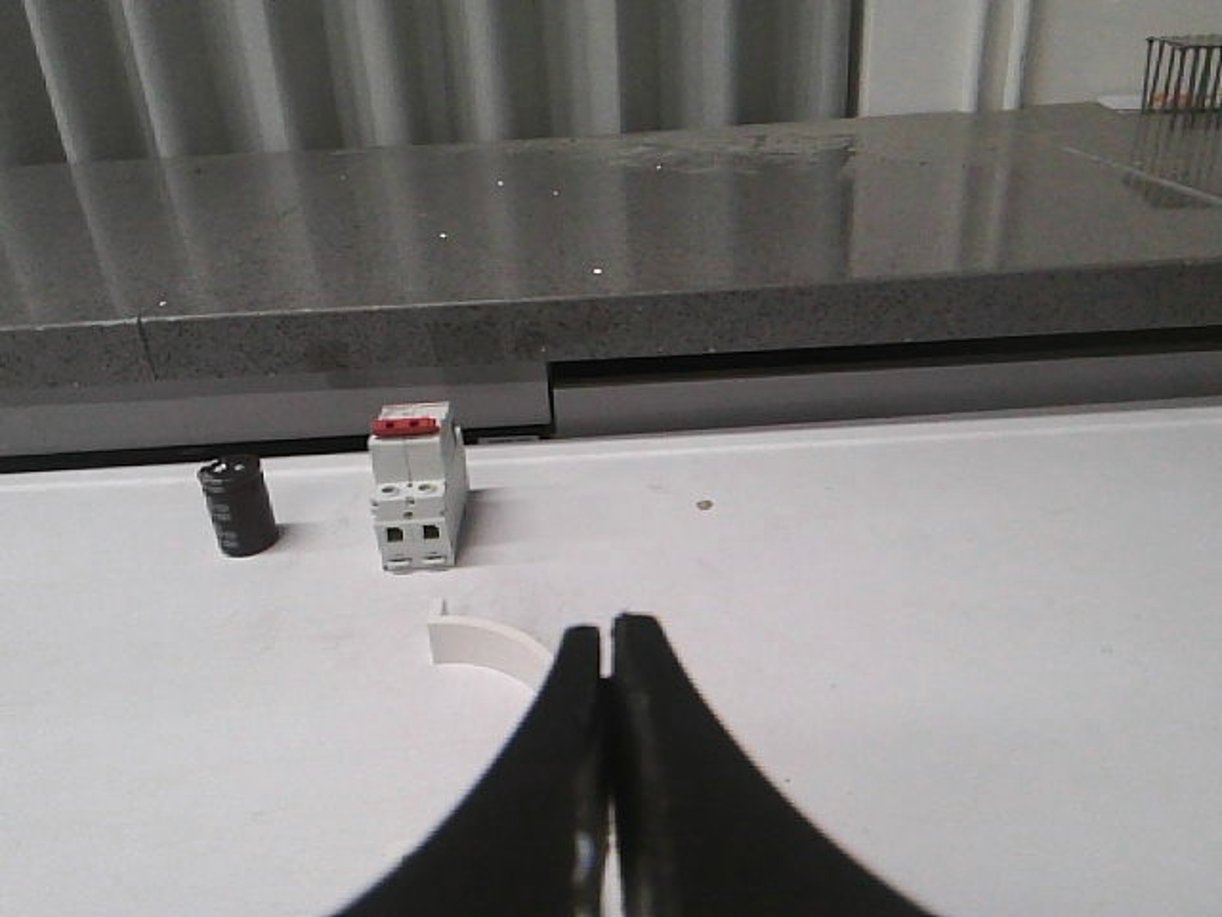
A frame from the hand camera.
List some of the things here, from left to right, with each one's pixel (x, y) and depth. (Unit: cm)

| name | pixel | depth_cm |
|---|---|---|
| black cylinder | [235, 490] | 47.7 |
| white curved plastic part | [505, 648] | 39.4 |
| black wire basket | [1182, 73] | 97.3 |

